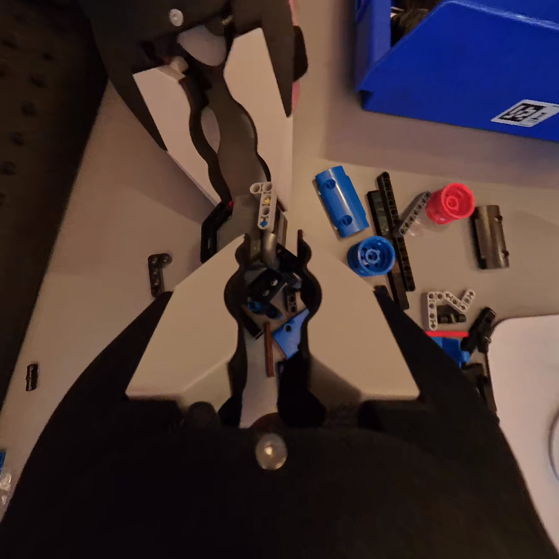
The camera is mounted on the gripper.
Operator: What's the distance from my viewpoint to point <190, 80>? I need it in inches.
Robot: 5.6 in
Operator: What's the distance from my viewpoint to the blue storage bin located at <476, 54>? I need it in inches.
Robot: 6.5 in
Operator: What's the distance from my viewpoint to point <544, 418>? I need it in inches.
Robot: 9.5 in
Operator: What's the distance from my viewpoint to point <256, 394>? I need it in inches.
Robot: 8.1 in
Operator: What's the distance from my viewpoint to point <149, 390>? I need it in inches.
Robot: 2.5 in
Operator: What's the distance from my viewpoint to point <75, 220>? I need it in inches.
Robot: 7.5 in
